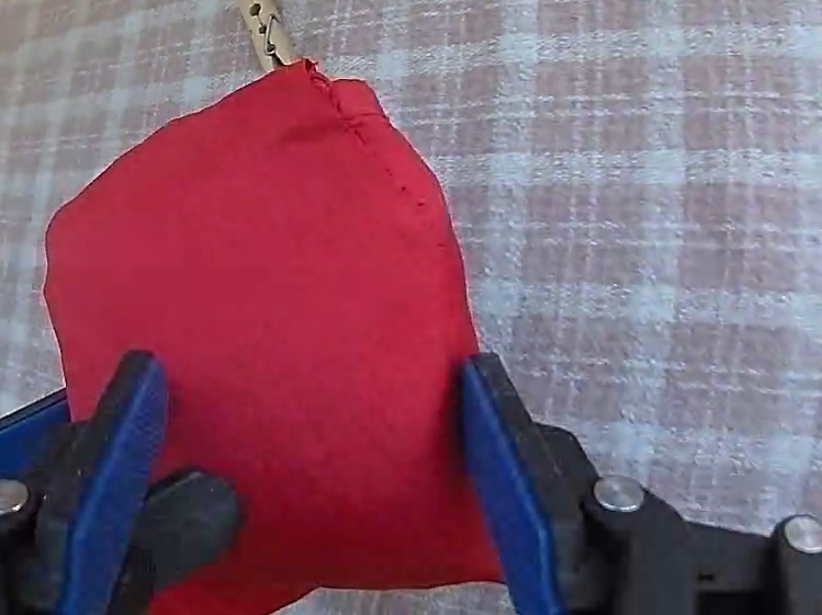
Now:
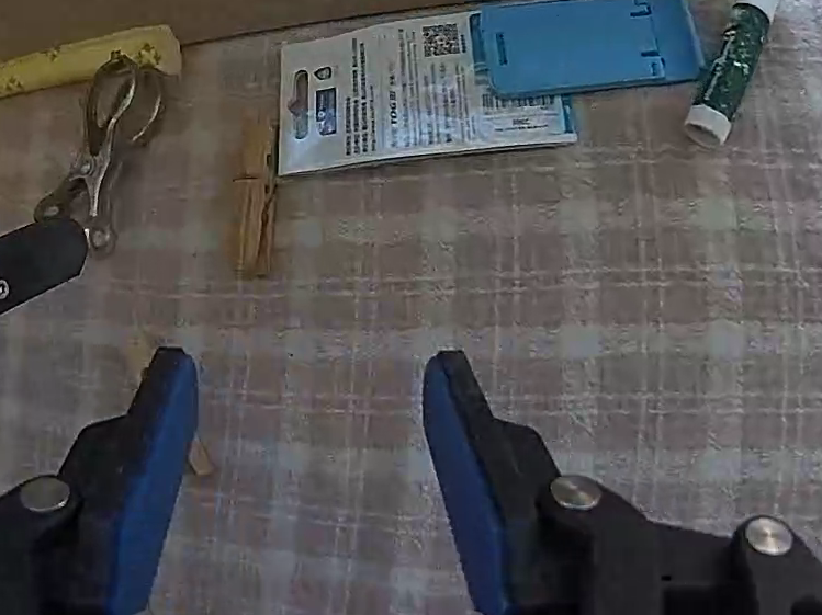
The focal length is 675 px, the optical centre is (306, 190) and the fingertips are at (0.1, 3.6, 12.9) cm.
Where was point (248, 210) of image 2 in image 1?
out of view
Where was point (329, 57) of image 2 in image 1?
out of view
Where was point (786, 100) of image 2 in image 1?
out of view
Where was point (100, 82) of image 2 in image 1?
out of view
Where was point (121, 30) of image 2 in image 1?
out of view
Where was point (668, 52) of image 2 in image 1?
out of view
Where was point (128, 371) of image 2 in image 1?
[237, 28]
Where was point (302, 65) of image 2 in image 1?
out of view
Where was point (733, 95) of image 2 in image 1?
out of view
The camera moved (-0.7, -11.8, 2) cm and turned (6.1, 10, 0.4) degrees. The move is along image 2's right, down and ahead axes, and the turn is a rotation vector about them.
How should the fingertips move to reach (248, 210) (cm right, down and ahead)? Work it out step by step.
In image 1: out of view, so can't triangulate
Estimated depth: about 26.9 cm
Right of the camera = (x - centre x) * depth / focal length = (248 - 306) * 26.9 / 675 = -2.3 cm
Down from the camera = (y - centre y) * depth / focal length = (210 - 190) * 26.9 / 675 = 0.8 cm
Offset = (right, down, depth) - fingertips = (-2.3, 0.8, 26.9) - (0.1, 3.6, 12.9) = (-2.4, -2.8, 14.0) cm
Between the fingers? no
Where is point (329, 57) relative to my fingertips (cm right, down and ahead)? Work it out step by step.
In image 1: out of view, so can't triangulate
Estimated depth: about 27.0 cm
Right of the camera = (x - centre x) * depth / focal length = (329 - 306) * 27.0 / 675 = 0.9 cm
Down from the camera = (y - centre y) * depth / focal length = (57 - 190) * 27.0 / 675 = -5.3 cm
Offset = (right, down, depth) - fingertips = (0.9, -5.3, 27.0) - (0.1, 3.6, 12.9) = (0.8, -8.9, 14.1) cm
Between the fingers? no
